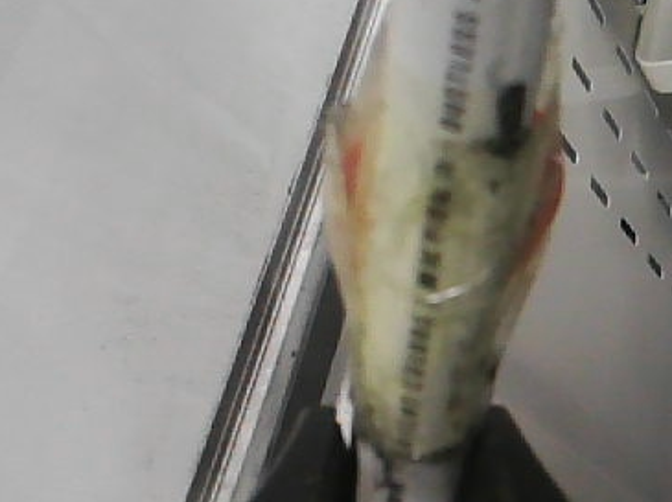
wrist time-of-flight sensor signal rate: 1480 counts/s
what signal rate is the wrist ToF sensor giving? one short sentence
The wrist ToF sensor reads 1480 counts/s.
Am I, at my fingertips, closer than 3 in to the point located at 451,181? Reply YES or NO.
YES
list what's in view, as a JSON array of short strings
["printed pale object with red patches", "black gripper fingers", "white surface with metallic edge", "grey panel with slots", "white container edge"]
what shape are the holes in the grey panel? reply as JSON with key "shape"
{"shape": "elongated slots"}
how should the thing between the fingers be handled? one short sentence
Grip it gently but steadily so it doesn't get crushed or slip.
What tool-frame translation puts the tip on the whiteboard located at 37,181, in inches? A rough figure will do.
left by 3 in, up by 1 in, forward by 3 in
